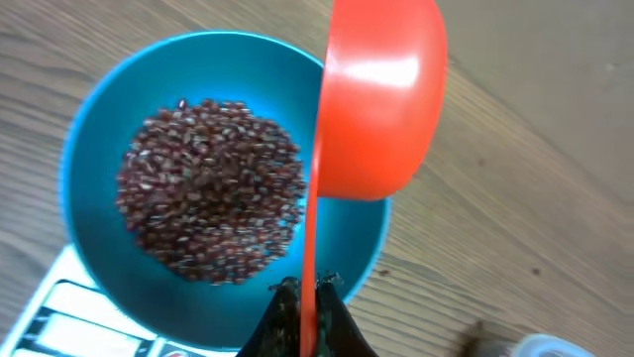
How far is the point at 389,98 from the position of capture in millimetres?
97

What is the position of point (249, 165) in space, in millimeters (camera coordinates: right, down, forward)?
(-44, -8, 217)

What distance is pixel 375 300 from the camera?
0.293 m

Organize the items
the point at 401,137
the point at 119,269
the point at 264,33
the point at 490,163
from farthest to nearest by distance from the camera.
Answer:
the point at 490,163 > the point at 264,33 > the point at 119,269 > the point at 401,137

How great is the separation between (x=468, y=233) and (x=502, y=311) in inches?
3.66

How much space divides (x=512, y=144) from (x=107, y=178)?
0.443 m

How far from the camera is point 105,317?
7.76 inches

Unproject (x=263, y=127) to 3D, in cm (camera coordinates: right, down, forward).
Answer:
(-3.7, -3.6, 23.1)

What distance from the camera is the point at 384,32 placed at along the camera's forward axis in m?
0.097

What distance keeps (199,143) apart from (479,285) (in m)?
0.319

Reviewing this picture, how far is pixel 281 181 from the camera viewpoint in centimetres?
22.8

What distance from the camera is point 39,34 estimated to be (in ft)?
0.765

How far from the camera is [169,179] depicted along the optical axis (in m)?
0.190

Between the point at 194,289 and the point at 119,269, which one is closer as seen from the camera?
the point at 119,269

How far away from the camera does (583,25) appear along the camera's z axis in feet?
1.810

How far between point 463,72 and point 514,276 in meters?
0.253

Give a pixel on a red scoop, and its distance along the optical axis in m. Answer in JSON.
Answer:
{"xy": [381, 99], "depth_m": 0.097}

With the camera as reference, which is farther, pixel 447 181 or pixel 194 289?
pixel 447 181
